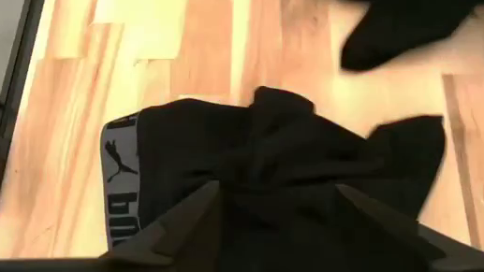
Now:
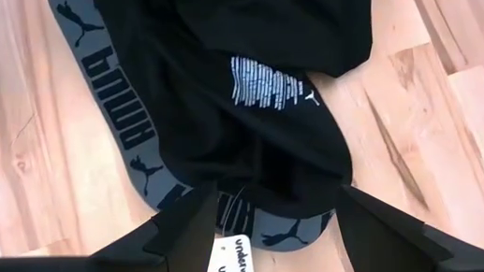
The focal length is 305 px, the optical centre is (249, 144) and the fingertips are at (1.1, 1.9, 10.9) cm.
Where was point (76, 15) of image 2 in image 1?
[118, 155]
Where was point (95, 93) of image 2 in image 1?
[109, 230]
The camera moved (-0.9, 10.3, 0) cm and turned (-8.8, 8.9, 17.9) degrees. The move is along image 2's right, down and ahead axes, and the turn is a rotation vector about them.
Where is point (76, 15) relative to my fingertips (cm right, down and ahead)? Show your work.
Same point in image 1: (118, 155)
Lens distortion: small
Without the rotation = (118, 155) rotated by (8.8, -8.9, -17.9) degrees = (62, 158)
Parallax in y = 158 - 15 = 143 px
Pixels from centre = 158 - 144 = 14 px
Depth = (focal length · move down - pixels from centre · move ahead) / parallax = (305 · 10.3 - 14 · 0) / 143 = (3141.5 - 0) / 143 = 3141.5 / 143 = 22.0 cm
Right of the camera ≈ -12.7 cm
Down from the camera ≈ -9.4 cm
From the fingertips = (right, down, depth) - fingertips = (-12.7, -9.4, 22.0) - (1.1, 1.9, 10.9) = (-13.8, -11.3, 11.1) cm
Between the fingers? no
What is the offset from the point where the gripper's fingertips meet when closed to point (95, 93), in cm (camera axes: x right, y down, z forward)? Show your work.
Same point in image 1: (109, 230)
Lens distortion: small
Without the rotation = (109, 230) rotated by (8.8, -8.9, -17.9) degrees = (84, 234)
Parallax in y = 234 - 93 = 141 px
Pixels from centre = 234 - 144 = 90 px
Depth = (focal length · move down - pixels from centre · move ahead) / parallax = (305 · 10.3 - 90 · 0) / 141 = (3141.5 - 0) / 141 = 3141.5 / 141 = 22.3 cm
Right of the camera = (x - centre x) · depth / focal length = (95 - 249) · 22.3 / 305 = -11.3 cm
Down from the camera = (y - centre y) · depth / focal length = (93 - 144) · 22.3 / 305 = -3.7 cm
From the fingertips = (right, down, depth) - fingertips = (-11.3, -3.7, 22.3) - (1.1, 1.9, 10.9) = (-12.4, -5.6, 11.4) cm
Between the fingers? no
